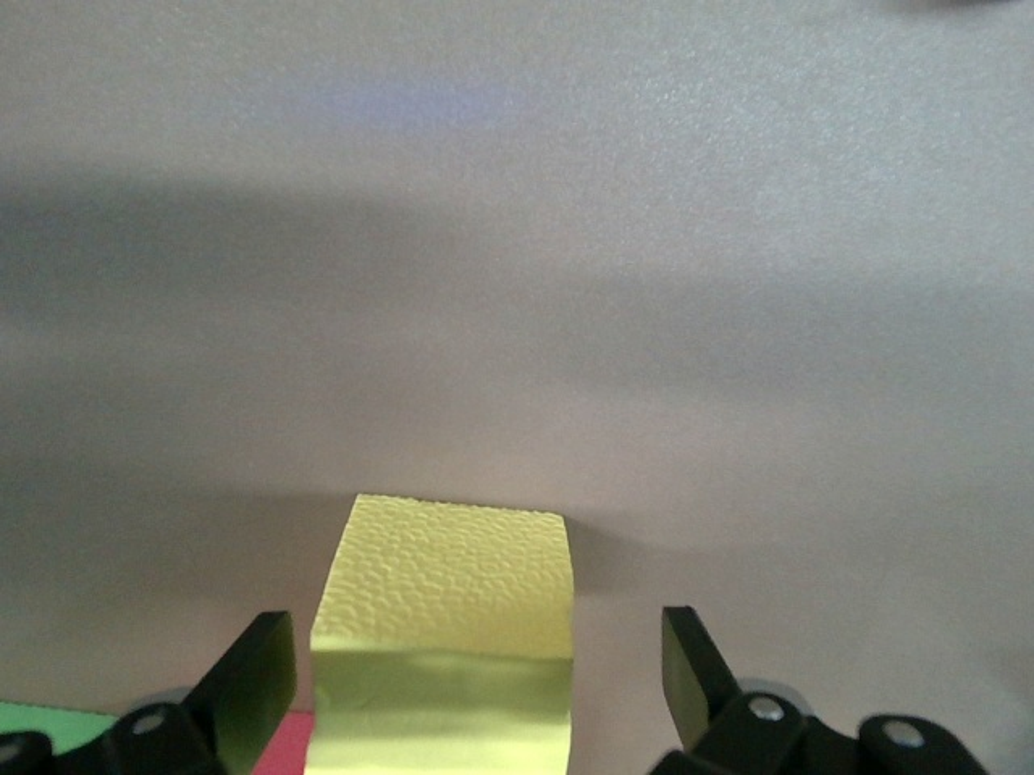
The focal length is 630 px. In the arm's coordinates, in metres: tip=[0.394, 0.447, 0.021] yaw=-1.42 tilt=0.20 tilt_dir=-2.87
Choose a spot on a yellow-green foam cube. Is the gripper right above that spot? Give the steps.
Yellow-green foam cube: at (445, 624)
Going straight down, the gripper lands at: (479, 617)
Error right in the image ≈ -0.006 m
Error up in the image ≈ 0.019 m
Image right, in the arm's axes = (cos(yaw), sin(yaw)) = (cos(-1.42), sin(-1.42)) = (0.150, -0.989)
Image up, in the arm's axes = (-sin(yaw), cos(yaw)) = (0.989, 0.150)
Move = error right × image right + error up × image up = -0.006 × (0.150, -0.989) + 0.019 × (0.989, 0.150) = (0.018, 0.009) m
Target = tip + move = (0.394, 0.447) + (0.018, 0.009) = (0.412, 0.456) m
Length of the move = √(0.018² + 0.009²) = 0.02012 m
Lined up (within 0.02 m)? 0.02012 ≥ 0.02, so no
